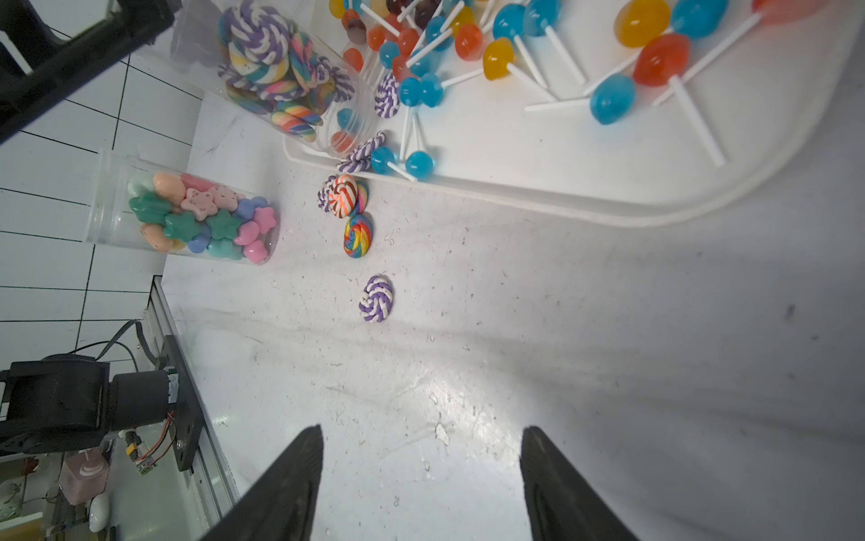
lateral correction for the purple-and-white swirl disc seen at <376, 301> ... left
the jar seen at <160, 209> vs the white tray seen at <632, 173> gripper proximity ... the white tray
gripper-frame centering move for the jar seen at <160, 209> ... left: 194mm and up: 26mm
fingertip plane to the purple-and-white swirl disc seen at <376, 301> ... 92mm
